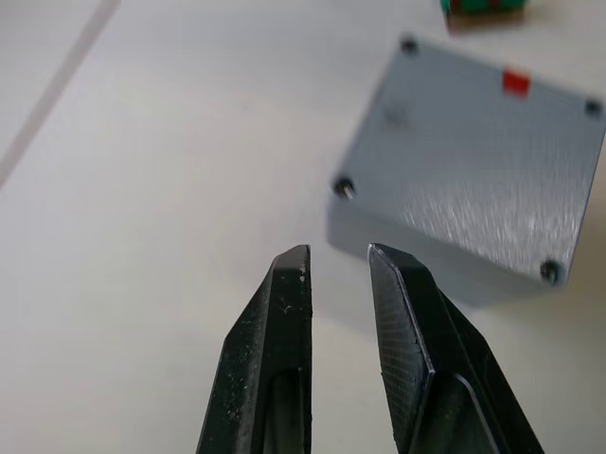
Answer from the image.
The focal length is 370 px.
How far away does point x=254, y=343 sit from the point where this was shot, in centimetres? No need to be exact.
around 6 cm
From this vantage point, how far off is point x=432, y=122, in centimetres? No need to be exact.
around 12 cm
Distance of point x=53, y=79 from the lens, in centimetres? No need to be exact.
around 20 cm
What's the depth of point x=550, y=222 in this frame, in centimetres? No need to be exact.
around 11 cm
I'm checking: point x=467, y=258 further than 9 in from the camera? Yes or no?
no
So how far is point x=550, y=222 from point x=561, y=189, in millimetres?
around 12 mm
